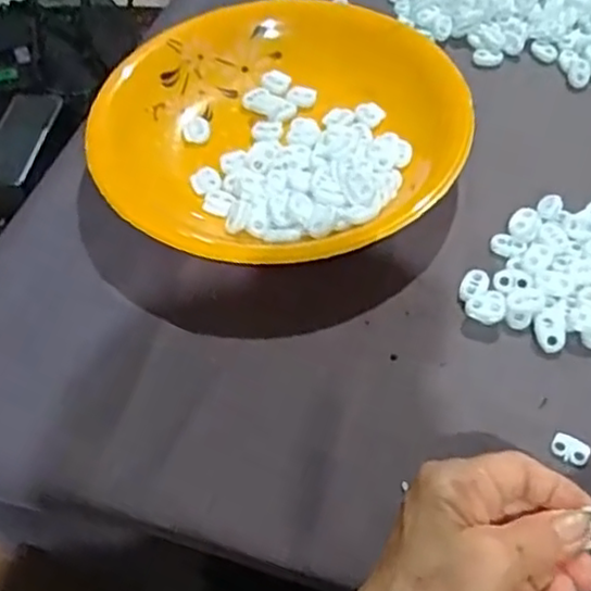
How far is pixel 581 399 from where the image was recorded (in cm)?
39.4

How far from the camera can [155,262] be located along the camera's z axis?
18.63 inches

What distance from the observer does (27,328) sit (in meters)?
0.43

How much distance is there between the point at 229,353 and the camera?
42.1 centimetres

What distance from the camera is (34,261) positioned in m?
0.46

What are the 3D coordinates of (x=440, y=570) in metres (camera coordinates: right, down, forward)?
(0.055, 0.105, 0.283)

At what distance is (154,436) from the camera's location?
0.40 m

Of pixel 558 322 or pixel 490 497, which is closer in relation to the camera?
pixel 490 497

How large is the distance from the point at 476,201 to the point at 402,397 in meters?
0.15

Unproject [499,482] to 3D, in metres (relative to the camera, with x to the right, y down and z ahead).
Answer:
(0.086, 0.079, 0.313)

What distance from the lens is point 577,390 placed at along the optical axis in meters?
0.40

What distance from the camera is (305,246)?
0.43 m

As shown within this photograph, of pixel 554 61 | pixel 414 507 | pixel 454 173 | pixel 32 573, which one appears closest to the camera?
pixel 414 507

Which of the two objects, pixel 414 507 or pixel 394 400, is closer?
pixel 414 507

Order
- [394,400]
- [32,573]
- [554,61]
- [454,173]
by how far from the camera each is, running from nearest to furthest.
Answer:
[394,400]
[454,173]
[554,61]
[32,573]

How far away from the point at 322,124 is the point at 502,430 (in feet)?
0.81

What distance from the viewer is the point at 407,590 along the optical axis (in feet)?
0.93

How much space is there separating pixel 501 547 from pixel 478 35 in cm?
41.7

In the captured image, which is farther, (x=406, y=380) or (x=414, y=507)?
(x=406, y=380)

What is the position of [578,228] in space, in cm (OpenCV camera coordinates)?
(17.3, -4.1, 45.3)

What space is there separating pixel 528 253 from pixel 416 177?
0.274ft

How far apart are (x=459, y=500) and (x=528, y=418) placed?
0.10m

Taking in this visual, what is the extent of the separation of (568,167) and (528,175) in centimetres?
2.8
